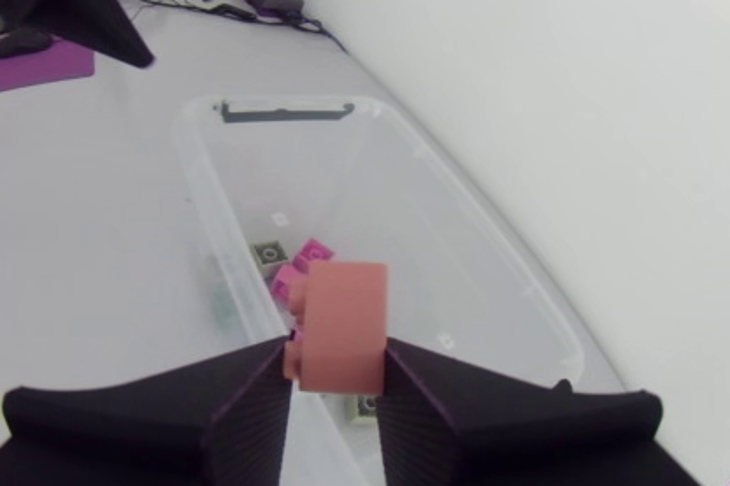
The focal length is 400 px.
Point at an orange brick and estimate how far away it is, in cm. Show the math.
Location: (341, 316)
Edges: (334, 260), (334, 393)
Size in pixels = 393 - 260 = 133 px
Real size ≈ 3.2 cm
Depth = focal length * real size / size in pixels = 400 * 3.2 / 133 = 9.6 cm
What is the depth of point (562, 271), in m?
0.56
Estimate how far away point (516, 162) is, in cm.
59.0
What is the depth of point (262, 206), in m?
0.46
